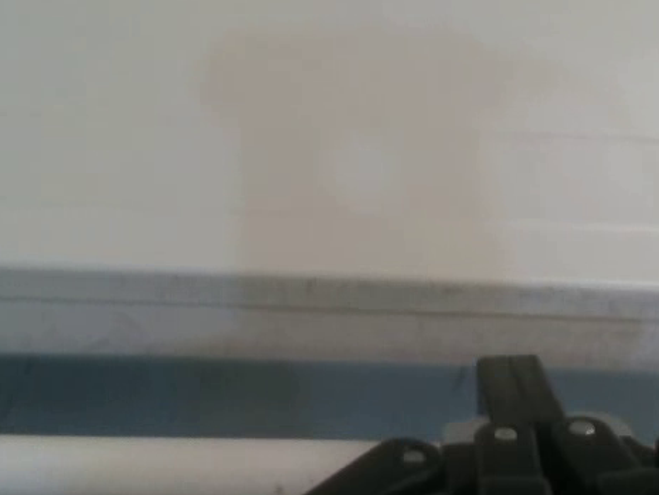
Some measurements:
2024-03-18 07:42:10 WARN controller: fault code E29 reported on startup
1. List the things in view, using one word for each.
Gripper, panel, strip, ledge
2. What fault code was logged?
E29
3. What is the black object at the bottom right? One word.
Gripper
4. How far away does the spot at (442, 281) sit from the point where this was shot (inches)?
9.0 inches.
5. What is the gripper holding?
Nothing visible
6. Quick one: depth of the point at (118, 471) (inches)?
8.1 inches.
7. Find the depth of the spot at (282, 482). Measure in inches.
8.2 inches.
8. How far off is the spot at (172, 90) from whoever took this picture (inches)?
10.2 inches.
